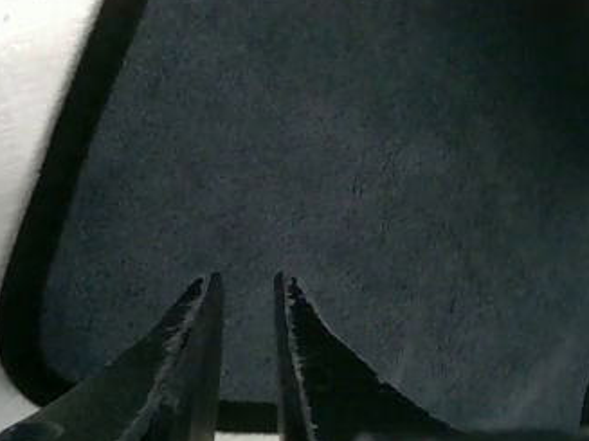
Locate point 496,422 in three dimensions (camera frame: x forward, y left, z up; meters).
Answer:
(0.302, -0.085, -0.084)

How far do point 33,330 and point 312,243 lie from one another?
0.09 meters

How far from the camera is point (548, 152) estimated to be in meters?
0.30

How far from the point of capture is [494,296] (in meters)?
0.29

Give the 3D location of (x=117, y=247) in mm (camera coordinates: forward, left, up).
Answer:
(187, 47, -7)

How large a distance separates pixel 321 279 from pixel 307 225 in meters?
0.02

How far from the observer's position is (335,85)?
0.22 metres

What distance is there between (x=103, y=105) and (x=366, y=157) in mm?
94

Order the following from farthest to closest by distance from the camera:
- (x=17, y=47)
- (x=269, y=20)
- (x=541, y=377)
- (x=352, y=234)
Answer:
(x=541, y=377), (x=352, y=234), (x=269, y=20), (x=17, y=47)

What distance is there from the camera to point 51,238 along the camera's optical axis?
176 millimetres

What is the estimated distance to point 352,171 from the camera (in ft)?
0.77

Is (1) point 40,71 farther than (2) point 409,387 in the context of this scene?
No

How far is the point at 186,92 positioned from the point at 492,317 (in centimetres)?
16.6

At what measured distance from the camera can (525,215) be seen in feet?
0.97

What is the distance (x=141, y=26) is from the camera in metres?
0.18

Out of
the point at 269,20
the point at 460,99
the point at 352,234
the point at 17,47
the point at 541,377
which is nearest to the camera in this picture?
the point at 17,47

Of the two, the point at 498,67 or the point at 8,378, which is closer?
the point at 8,378

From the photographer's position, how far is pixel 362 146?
235 millimetres

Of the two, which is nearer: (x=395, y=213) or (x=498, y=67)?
(x=395, y=213)

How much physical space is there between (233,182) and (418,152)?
7.8 centimetres

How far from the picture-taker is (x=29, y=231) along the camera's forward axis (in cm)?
17.2

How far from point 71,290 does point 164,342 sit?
8.5cm

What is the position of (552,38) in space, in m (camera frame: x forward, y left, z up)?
(0.276, -0.103, 0.073)
